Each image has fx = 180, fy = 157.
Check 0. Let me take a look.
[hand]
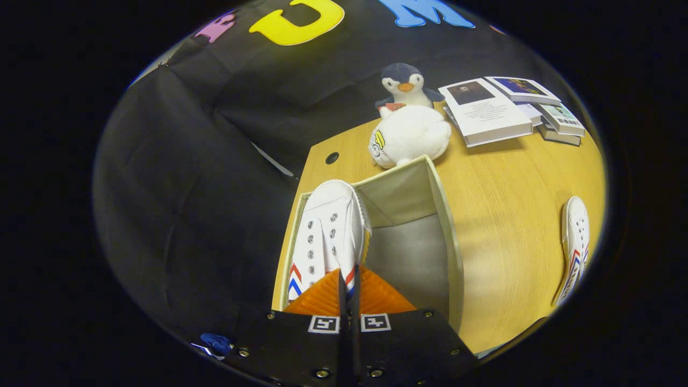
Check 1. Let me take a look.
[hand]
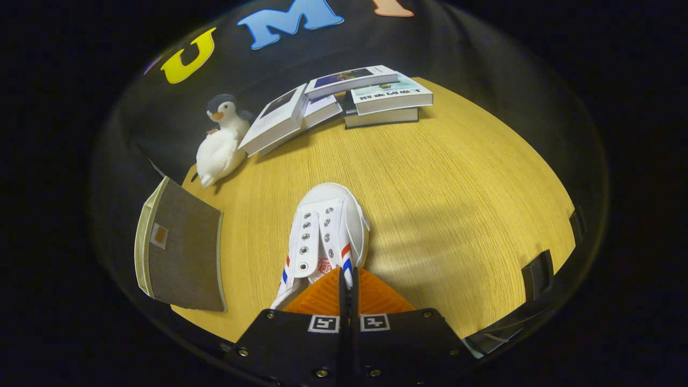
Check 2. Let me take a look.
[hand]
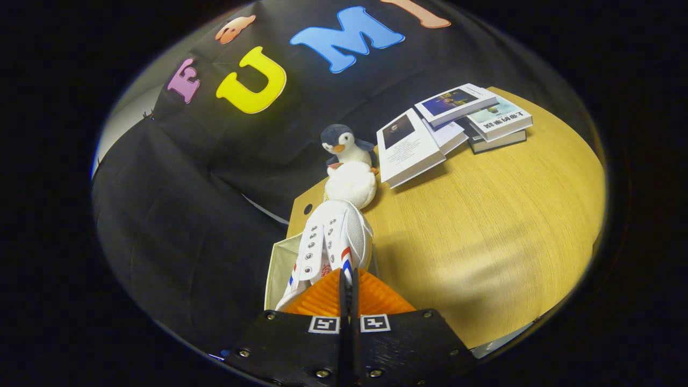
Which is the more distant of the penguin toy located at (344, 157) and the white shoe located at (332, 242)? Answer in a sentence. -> Between the penguin toy located at (344, 157) and the white shoe located at (332, 242), the one lying at greater depth is the penguin toy.
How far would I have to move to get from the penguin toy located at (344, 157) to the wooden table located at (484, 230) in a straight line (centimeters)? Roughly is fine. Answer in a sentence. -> As the crow flies, the penguin toy located at (344, 157) to the wooden table located at (484, 230) is 45 cm.
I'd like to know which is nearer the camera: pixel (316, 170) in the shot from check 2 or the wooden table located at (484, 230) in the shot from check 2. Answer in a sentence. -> Pixel (316, 170) in the shot from check 2 and the wooden table located at (484, 230) in the shot from check 2 differ in depth, and the closer of them is the wooden table located at (484, 230) in the shot from check 2.
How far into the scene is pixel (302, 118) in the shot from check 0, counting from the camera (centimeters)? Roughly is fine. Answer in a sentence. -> The camera is separated from pixel (302, 118) in the shot from check 0 by 65 cm.
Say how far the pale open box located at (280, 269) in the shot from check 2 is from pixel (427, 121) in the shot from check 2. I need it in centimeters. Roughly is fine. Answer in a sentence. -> The segment joining the pale open box located at (280, 269) in the shot from check 2 and pixel (427, 121) in the shot from check 2 has a length of 59 cm.
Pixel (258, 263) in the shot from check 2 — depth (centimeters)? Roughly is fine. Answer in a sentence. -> Relative to the camera, pixel (258, 263) in the shot from check 2 sits at a depth of 85 cm.
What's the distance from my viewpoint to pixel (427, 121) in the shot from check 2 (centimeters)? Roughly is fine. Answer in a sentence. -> The range from the camera to pixel (427, 121) in the shot from check 2 is 43 cm.
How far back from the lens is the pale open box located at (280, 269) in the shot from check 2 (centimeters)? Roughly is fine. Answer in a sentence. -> The pale open box located at (280, 269) in the shot from check 2 lies at roughly 35 cm from the camera.
